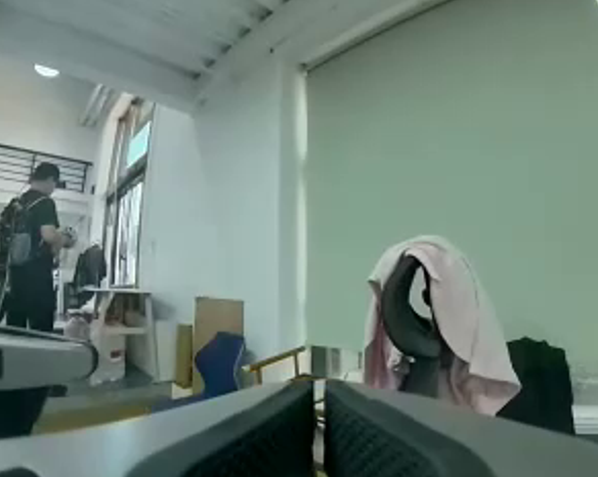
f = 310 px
<question>What's the depth of the garment at (453,299) in this frame? Reply in plain English.</question>
<answer>Close to 0.48 m.</answer>
<question>How far from the garment at (453,299) is the spot at pixel (408,70)? Reply in plain English.</question>
<answer>~1.47 m</answer>
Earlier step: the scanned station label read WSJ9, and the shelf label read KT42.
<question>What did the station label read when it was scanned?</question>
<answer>The station label read WSJ9.</answer>
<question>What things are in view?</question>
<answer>Person, backpack, window, chairs, draped cloth, table, gripper fingers</answer>
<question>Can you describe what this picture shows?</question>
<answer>A bright indoor room seen past a gripper's dark fingers, with a person standing on the left and fabric draped over a chair on the right.</answer>
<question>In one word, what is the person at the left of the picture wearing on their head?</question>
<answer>Cap</answer>
